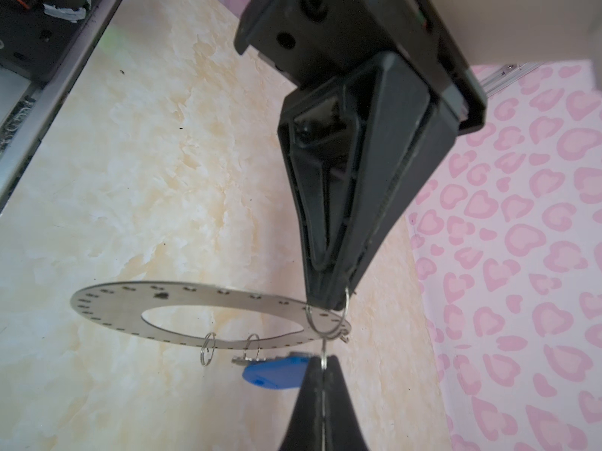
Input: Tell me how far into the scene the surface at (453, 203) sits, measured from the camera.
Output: 26.2 inches
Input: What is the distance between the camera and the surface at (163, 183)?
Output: 11.5 inches
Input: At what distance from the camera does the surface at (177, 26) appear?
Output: 15.2 inches
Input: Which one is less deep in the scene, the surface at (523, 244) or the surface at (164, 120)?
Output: the surface at (164, 120)
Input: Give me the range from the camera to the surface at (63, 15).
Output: 10.7 inches
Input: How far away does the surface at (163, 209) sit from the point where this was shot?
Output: 11.2 inches
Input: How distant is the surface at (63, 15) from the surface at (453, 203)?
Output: 30.7 inches
